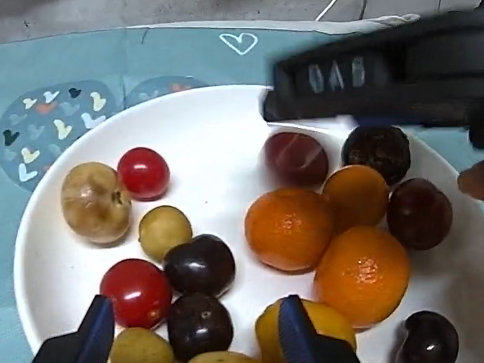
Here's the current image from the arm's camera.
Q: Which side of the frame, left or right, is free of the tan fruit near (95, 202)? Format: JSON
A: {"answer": "right"}
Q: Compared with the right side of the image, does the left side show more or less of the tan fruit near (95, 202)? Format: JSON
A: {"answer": "more"}
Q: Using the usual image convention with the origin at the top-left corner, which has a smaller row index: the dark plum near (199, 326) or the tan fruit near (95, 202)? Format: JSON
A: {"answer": "the tan fruit"}
